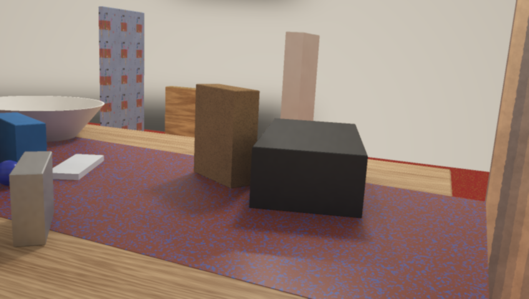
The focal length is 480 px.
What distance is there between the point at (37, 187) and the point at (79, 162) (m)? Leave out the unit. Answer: 0.228
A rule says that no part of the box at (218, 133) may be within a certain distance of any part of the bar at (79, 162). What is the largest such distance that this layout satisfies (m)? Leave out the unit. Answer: 0.117
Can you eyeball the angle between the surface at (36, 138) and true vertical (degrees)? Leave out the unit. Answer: 0
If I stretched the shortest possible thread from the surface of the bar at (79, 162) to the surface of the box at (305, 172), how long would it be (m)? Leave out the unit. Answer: 0.191
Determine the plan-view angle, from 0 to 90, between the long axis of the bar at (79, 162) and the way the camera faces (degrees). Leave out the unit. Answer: 2
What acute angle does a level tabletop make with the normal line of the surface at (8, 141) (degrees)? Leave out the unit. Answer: 0
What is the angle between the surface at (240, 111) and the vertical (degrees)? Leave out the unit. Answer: 0
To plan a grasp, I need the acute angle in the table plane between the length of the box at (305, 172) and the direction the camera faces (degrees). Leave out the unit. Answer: 7
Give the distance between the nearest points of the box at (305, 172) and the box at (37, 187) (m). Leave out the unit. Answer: 0.171
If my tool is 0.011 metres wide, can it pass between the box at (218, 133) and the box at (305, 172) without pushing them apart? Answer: No
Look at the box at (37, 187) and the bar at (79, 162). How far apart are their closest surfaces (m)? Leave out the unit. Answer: 0.103
